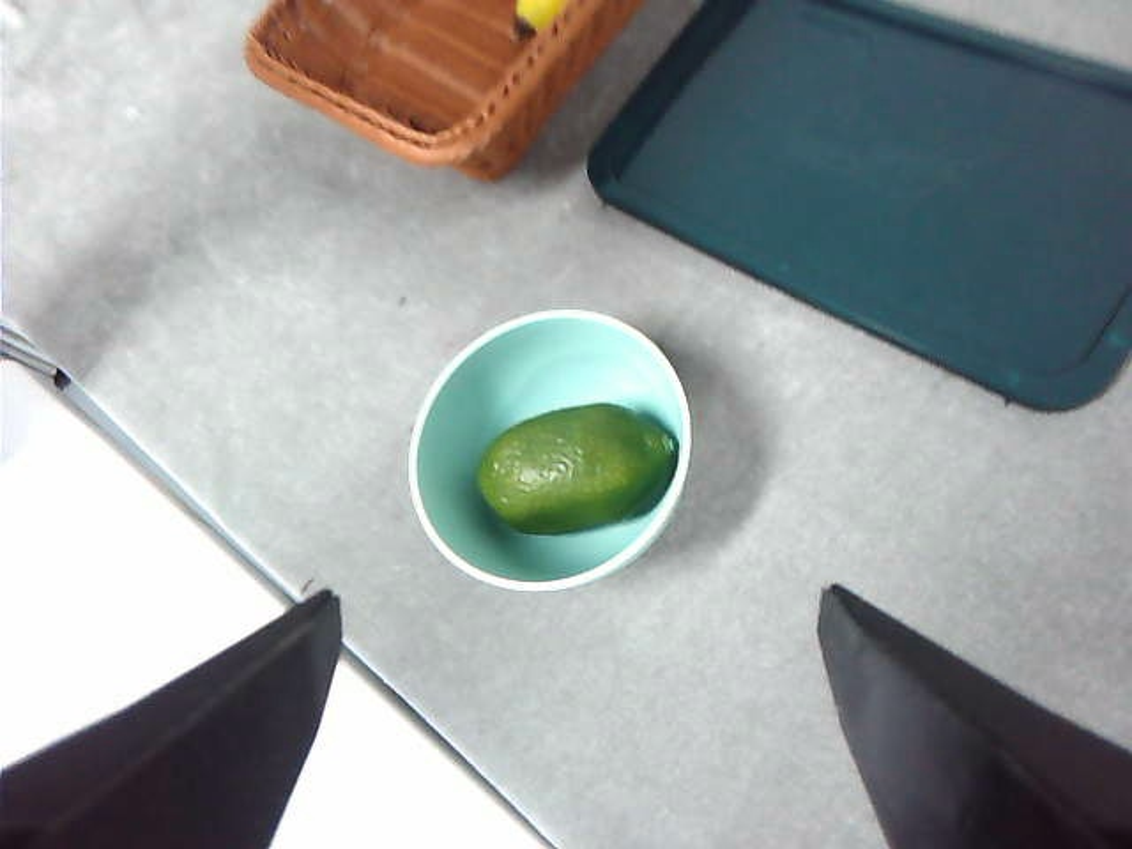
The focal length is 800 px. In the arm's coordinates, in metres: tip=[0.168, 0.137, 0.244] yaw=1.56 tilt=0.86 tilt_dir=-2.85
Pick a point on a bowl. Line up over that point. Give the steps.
Bowl: pixel (443, 407)
Going straight down, the gripper lands at: (761, 724)
Gap right in the picture ≈ -0.118 m
Gap up in the picture ≈ 0.126 m
Picture right, in the arm's axes = (cos(yaw), sin(yaw)) = (cos(1.56), sin(1.56)) = (0.011, 1.000)
Picture up, in the arm's axes = (-sin(yaw), cos(yaw)) = (-1.000, 0.011)
Move = gap right · picture right + gap up · picture up = -0.118 · (0.011, 1.000) + 0.126 · (-1.000, 0.011) = (-0.127, -0.117) m
Target = tip + move = (0.168, 0.137) + (-0.127, -0.117) = (0.041, 0.020) m
Distance to move = √((-0.127)² + (-0.117)²) = 0.173 m
Lined up already (within 0.02 m)? 0.173 ≥ 0.02, so no
